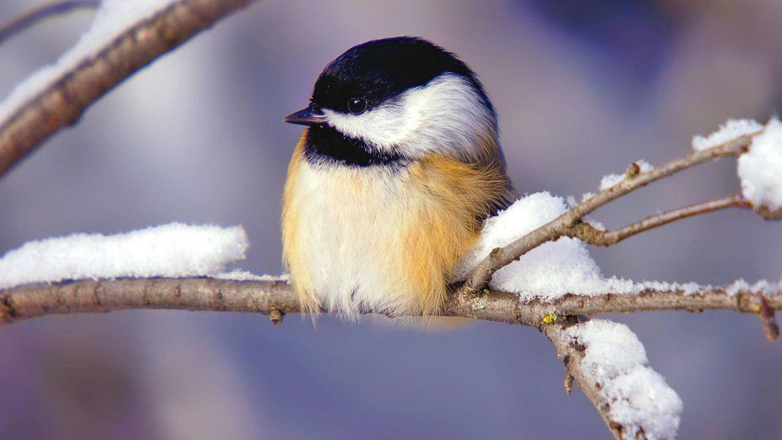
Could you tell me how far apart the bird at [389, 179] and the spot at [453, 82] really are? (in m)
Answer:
0.034 meters
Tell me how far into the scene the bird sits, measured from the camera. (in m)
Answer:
0.212 meters
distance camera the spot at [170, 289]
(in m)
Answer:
0.219 meters
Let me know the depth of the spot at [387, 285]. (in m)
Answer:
0.212 meters
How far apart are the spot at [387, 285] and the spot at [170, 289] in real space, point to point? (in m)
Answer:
0.055 meters
